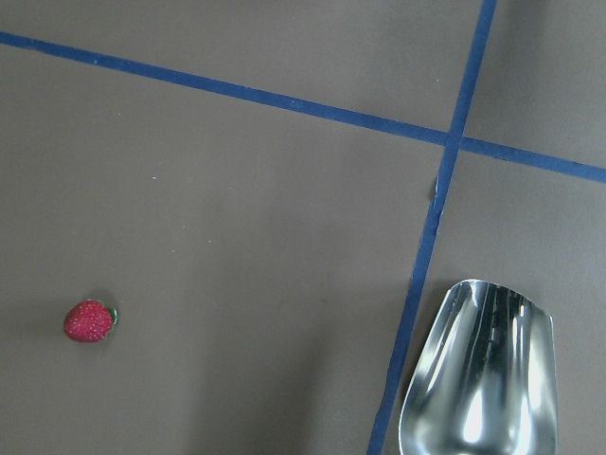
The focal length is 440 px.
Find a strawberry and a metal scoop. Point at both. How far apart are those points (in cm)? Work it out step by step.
Strawberry: pixel (89, 321), depth ≈ 31.5 cm
Metal scoop: pixel (480, 398), depth ≈ 29.2 cm
Gap across the image ≈ 27.6 cm
Depth gap = 31.5 - 29.2 = 2.3 cm
Straight-line distance = √(gap across the image² + depth gap²) = √(27.6² + 2.3²) = 27.7 cm
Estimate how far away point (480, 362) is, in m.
0.295
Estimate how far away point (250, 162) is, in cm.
33.4
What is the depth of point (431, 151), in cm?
32.2
